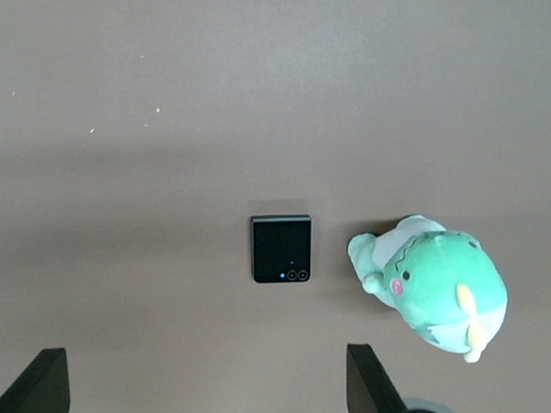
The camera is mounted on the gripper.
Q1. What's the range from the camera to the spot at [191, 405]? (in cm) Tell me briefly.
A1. From the viewpoint of this photo, the spot at [191, 405] is 63.2 cm away.

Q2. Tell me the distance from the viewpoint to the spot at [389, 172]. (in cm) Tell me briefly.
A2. The spot at [389, 172] is at a depth of 57.8 cm.

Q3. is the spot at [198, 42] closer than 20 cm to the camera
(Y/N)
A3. N

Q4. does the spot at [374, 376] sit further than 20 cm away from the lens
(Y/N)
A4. N

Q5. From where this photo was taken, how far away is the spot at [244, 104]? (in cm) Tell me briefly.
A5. The range from the camera to the spot at [244, 104] is 54.2 cm.

